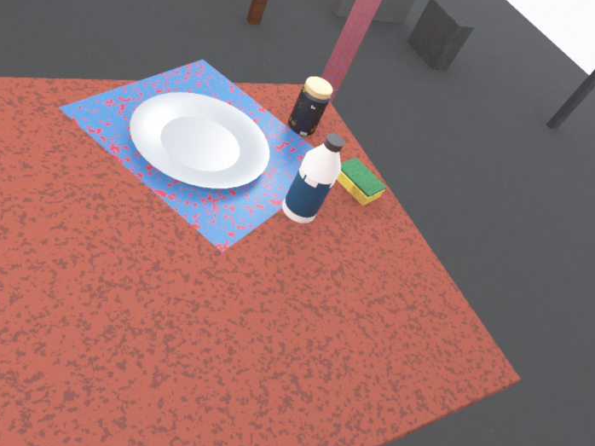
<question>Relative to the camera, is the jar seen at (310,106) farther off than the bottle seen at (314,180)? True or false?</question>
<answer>True</answer>
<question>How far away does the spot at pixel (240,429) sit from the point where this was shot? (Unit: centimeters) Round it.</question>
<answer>Approximately 64 cm.</answer>
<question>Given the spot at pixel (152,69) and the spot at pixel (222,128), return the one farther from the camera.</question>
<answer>The spot at pixel (152,69).</answer>
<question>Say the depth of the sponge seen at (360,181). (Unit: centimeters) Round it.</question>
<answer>The depth is 100 cm.</answer>
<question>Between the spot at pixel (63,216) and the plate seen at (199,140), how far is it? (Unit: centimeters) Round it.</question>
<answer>~29 cm</answer>
